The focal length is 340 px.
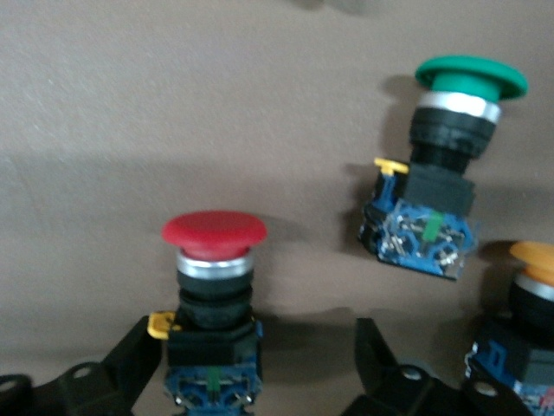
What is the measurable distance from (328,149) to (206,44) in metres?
0.064

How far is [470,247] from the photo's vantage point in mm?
123

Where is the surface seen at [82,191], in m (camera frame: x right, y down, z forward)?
(-0.081, -0.008, 0.137)

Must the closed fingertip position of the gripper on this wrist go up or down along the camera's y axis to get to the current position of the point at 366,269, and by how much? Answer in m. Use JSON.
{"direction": "up", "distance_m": 0.036}

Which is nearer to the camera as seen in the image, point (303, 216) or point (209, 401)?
point (209, 401)

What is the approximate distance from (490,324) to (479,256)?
1.24 inches

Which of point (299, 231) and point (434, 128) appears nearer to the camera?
point (434, 128)

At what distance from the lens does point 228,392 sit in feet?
0.406

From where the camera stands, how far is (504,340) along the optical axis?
14.4cm

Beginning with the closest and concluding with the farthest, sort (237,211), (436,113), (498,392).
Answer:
(498,392), (436,113), (237,211)

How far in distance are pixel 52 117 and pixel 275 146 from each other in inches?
3.53

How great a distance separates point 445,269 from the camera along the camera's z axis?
0.124 metres

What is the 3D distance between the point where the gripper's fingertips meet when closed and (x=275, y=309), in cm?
2.4

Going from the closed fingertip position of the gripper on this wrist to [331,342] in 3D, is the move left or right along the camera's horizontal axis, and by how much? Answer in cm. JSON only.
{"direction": "right", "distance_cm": 3.5}

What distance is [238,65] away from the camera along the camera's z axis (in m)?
0.134

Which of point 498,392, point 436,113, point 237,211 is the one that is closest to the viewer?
point 498,392

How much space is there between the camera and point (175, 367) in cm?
12.1

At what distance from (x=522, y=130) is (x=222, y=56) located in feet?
0.436

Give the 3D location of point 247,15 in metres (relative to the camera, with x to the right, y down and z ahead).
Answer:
(-0.013, -0.077, 0.131)

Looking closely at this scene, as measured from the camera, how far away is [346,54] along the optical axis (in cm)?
13.6

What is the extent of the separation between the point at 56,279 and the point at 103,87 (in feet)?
0.272

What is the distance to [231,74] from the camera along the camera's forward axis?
0.134 m

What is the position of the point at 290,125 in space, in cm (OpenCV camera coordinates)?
(0.4, -3.6, 13.9)

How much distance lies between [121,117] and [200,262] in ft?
0.226

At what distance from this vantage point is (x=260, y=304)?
15.0cm

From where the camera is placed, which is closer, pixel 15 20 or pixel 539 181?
pixel 15 20

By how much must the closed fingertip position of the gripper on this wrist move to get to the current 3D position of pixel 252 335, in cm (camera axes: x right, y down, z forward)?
(0.0, -1.6, -3.9)
